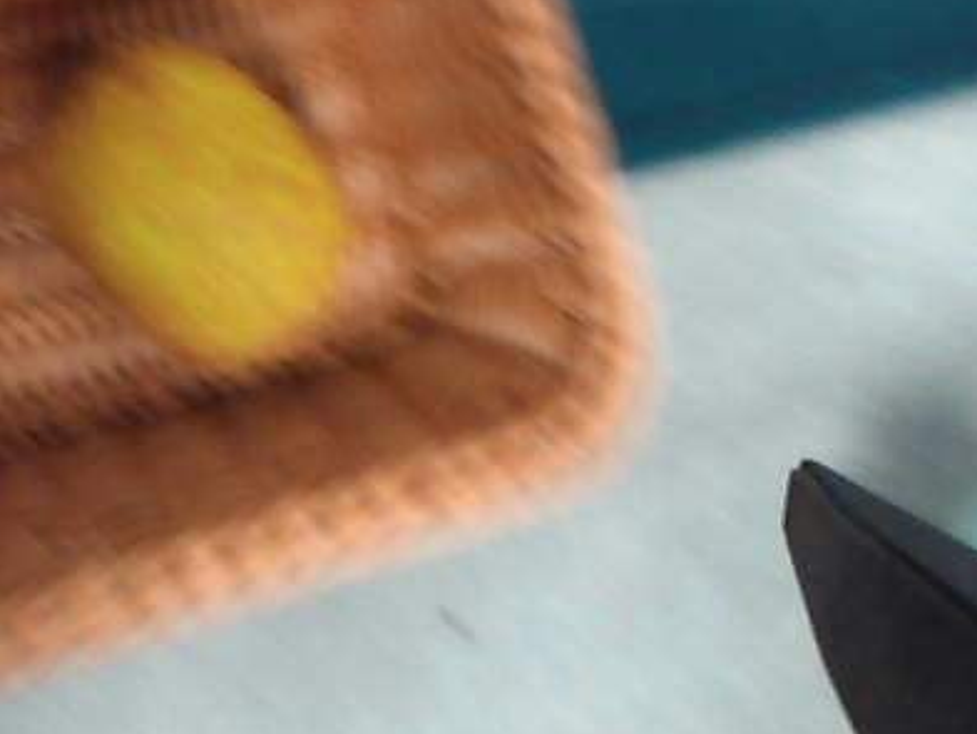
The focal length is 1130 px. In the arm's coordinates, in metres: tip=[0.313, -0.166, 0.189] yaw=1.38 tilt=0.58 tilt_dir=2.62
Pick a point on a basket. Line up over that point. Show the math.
Basket: pixel (361, 488)
Where the gripper would land: (266, 475)
Error right in the image ≈ 0.018 m
Error up in the image ≈ -0.003 m
Image right, in the arm's axes = (cos(yaw), sin(yaw)) = (cos(1.38), sin(1.38)) = (0.190, 0.982)
Image up, in the arm's axes = (-sin(yaw), cos(yaw)) = (-0.982, 0.190)
Move = error right × image right + error up × image up = 0.018 × (0.190, 0.982) + (-0.003) × (-0.982, 0.190) = (0.006, 0.017) m
Target = tip + move = (0.313, -0.166) + (0.006, 0.017) = (0.319, -0.149) m
Distance to move = √(0.006² + 0.017²) = 0.018 m
Lined up already (within 0.02 m)? 0.018 < 0.02, so yes
